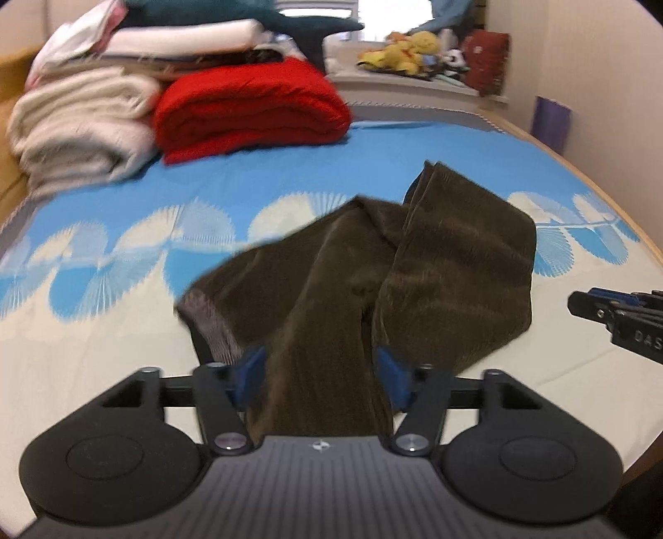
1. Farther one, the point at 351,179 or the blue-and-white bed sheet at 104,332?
the point at 351,179
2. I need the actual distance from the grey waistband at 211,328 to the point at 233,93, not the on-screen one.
0.624 m
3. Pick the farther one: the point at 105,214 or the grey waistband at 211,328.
the point at 105,214
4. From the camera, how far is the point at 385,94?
1.186 m
